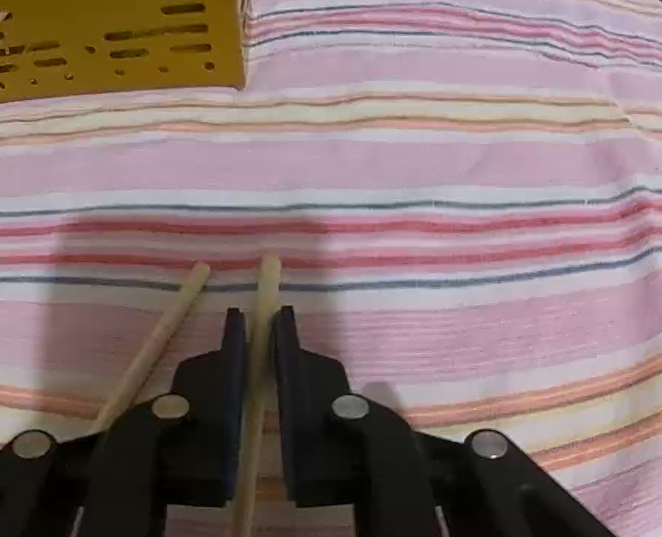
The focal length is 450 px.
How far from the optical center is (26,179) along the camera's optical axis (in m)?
0.158

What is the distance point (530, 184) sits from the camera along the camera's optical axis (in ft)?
0.563

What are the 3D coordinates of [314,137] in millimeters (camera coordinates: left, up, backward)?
(6, 53, -178)

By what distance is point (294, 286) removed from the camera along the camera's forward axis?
144 mm

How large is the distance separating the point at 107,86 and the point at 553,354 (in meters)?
0.223

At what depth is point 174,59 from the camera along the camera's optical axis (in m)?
0.181

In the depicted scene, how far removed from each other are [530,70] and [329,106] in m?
0.118

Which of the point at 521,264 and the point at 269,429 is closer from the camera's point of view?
the point at 269,429

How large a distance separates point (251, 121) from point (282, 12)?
9.3cm

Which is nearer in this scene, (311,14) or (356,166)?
(356,166)

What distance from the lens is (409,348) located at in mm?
137

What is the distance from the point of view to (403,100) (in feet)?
0.630

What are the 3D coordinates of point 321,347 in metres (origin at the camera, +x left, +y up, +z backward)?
(0.002, -0.024, -0.135)

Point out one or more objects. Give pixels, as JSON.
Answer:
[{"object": "wooden chopstick", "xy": [251, 424]}]

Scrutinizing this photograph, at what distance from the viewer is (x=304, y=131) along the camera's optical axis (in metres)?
0.180

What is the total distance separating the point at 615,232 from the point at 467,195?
6.8 cm

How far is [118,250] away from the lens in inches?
5.72

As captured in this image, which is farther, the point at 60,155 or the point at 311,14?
the point at 311,14
